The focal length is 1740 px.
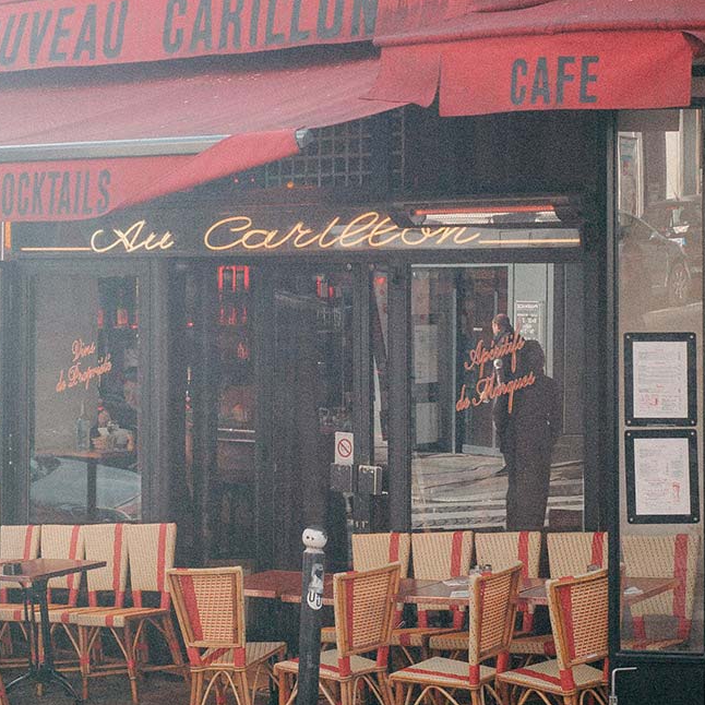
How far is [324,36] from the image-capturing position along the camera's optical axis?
343 inches

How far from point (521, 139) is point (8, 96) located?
2.93 meters

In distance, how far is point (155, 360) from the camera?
10.7 metres

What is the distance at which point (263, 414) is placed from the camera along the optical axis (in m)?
10.7

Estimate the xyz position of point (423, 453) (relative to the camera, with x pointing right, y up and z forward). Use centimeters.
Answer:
(40, -57, 979)

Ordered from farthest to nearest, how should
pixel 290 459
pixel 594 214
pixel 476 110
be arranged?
1. pixel 290 459
2. pixel 594 214
3. pixel 476 110

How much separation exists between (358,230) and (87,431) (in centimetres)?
238

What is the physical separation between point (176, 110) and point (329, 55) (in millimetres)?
858

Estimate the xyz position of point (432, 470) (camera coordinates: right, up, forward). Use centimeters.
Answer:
(45, -66, 978)

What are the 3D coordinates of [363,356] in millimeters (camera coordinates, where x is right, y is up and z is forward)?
(66, -22, 10186)

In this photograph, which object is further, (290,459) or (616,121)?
(290,459)

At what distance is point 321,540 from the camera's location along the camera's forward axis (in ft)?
21.5

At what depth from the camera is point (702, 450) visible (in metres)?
7.75

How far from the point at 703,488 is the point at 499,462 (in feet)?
6.46

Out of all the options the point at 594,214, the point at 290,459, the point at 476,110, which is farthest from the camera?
the point at 290,459

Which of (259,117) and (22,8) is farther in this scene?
(22,8)

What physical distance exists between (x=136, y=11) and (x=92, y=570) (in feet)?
11.0

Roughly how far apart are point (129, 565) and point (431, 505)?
198 cm

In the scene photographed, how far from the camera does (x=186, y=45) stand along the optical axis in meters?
9.20

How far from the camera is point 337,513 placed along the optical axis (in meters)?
10.5

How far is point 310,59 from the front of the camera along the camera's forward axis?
29.5 ft

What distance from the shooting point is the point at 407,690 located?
813 centimetres

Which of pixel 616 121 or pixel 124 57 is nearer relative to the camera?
pixel 616 121
